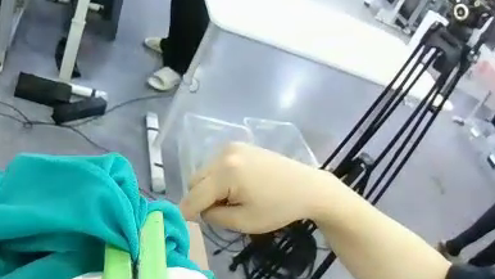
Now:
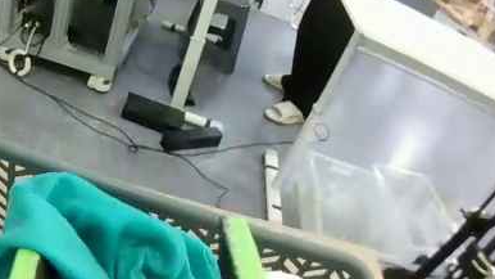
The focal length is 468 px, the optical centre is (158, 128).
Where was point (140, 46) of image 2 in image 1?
[27, 23]
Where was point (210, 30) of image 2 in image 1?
[92, 2]
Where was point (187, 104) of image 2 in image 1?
[74, 76]
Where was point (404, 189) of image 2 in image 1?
[273, 137]
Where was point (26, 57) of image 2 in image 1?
out of view
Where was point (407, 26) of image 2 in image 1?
[263, 6]
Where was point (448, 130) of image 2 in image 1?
[313, 85]
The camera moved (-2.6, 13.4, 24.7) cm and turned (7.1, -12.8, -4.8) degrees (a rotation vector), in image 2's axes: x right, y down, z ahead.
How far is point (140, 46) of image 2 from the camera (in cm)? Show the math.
In image 1: (27, 23)
Lens distortion: too large to triangulate
Depth by eye: about 264.4 cm
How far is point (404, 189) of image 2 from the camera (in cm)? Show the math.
In image 1: (273, 137)
Lens distortion: too large to triangulate
Depth by eye: about 203.9 cm
